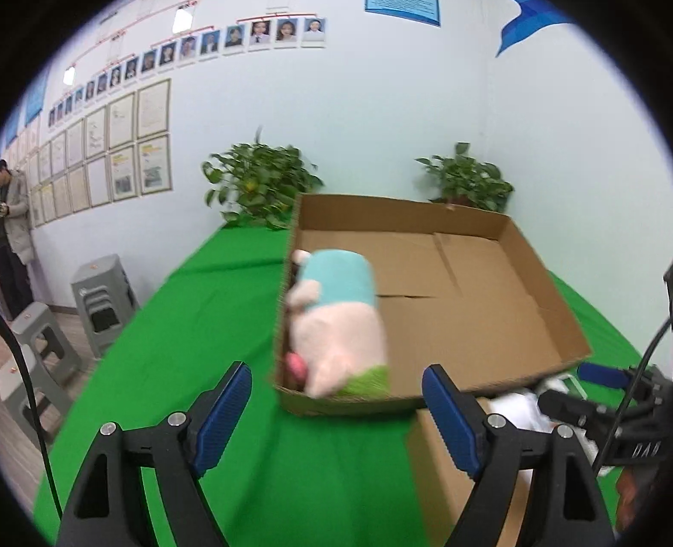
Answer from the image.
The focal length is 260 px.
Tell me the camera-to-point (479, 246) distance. Around 0.484 meters
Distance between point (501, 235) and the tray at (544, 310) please Around 0.204 meters
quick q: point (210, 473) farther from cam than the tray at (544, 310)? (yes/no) No
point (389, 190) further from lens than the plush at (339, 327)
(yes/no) Yes
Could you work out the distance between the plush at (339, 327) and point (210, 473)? Around 0.198 meters
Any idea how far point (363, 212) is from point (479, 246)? Around 0.252 meters
